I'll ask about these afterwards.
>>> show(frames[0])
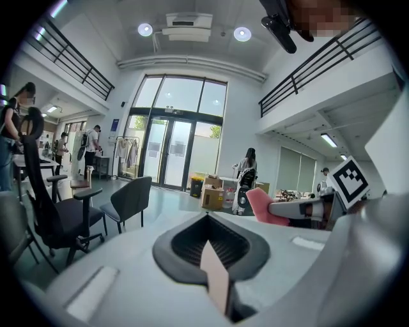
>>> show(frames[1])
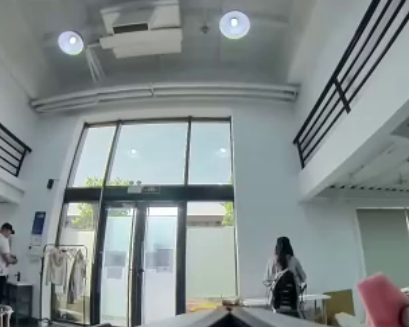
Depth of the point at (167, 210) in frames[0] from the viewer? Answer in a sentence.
The point at (167, 210) in frames[0] is at a depth of 1.72 m.
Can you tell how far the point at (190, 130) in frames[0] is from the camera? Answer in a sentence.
The picture puts the point at (190, 130) in frames[0] at a depth of 3.00 m.
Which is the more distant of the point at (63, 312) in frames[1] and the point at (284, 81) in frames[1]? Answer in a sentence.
Between the point at (63, 312) in frames[1] and the point at (284, 81) in frames[1], the one lying at greater depth is the point at (284, 81) in frames[1].
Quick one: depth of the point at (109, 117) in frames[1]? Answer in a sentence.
The point at (109, 117) in frames[1] is at a depth of 4.56 m.
